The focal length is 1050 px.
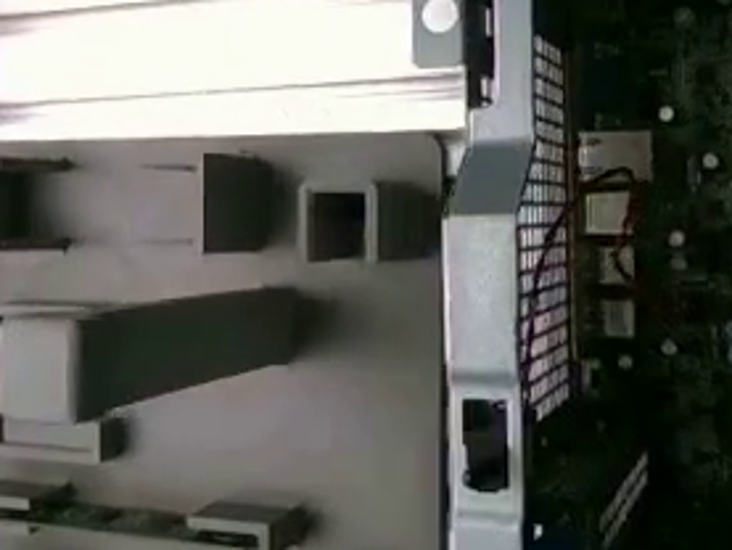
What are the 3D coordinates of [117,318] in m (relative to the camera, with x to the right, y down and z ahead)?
(-0.063, 0.011, 0.278)

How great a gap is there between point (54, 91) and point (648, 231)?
220 mm

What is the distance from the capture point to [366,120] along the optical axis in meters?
0.334

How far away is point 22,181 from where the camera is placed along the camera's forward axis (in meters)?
0.390

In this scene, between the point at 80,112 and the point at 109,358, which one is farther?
the point at 80,112

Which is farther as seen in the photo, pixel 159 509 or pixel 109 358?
pixel 159 509

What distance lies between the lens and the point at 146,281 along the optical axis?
1.199ft

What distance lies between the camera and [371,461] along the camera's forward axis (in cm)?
34.2

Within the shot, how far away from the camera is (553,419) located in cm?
22.8

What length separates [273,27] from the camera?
345 millimetres

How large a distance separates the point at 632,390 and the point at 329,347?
0.324 feet

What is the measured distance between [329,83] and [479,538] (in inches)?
6.82

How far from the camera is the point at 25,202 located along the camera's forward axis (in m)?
0.390

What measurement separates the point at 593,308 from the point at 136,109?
7.04 inches

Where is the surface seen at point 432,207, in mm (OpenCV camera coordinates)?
(21, -22, 334)

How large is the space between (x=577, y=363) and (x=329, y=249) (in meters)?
0.098

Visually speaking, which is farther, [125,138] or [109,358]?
[125,138]

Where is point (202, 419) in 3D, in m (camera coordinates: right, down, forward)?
(-0.054, 0.048, 0.365)

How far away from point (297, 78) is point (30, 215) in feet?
0.378

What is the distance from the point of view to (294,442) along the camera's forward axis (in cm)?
35.2

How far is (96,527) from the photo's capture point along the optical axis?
36.9 centimetres
